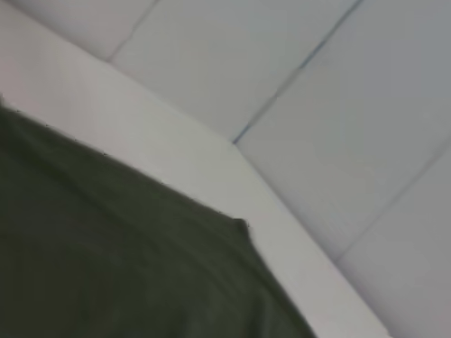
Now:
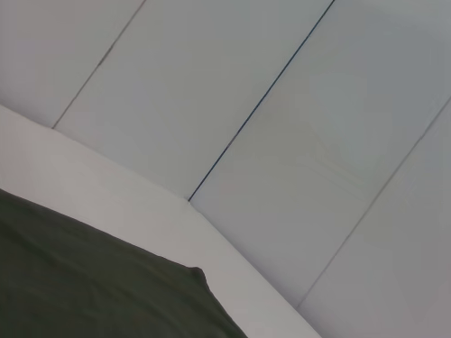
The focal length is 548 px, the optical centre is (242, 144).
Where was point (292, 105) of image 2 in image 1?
[351, 54]
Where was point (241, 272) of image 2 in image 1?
[284, 223]
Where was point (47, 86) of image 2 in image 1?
[103, 18]
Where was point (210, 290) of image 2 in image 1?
[254, 244]
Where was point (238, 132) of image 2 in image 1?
[291, 78]
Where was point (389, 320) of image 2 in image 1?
[430, 286]
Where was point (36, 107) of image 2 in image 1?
[91, 39]
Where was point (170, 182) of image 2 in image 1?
[218, 123]
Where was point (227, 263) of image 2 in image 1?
[271, 213]
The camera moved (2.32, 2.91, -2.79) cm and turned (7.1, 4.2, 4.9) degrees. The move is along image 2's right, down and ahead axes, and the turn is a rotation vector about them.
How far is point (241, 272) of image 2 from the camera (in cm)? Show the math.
Same point in image 1: (284, 223)
Lens distortion: small
With the camera's turn undone = (284, 223) rotated by (-7.1, -4.2, -4.9) degrees = (254, 291)
Parallax in y = 291 - 272 = 19 px
Pixels from centre = 291 - 144 = 147 px
Depth = (focal length * move down - pixels from centre * move ahead) / parallax = (548 * 2.91 - 147 * (-2.79)) / 19 = (1594.68 - (-410.13)) / 19 = 2004.81 / 19 = 105.5 cm
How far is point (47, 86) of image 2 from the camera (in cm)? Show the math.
Same point in image 1: (103, 18)
Lens distortion: small
With the camera's turn undone = (103, 18) rotated by (-7.1, -4.2, -4.9) degrees = (55, 100)
Parallax in y = 100 - 86 = 14 px
Pixels from centre = 100 - 144 = -44 px
Depth = (focal length * move down - pixels from centre * move ahead) / parallax = (548 * 2.91 - (-44) * (-2.79)) / 14 = (1594.68 - 122.76) / 14 = 1471.92 / 14 = 105.1 cm
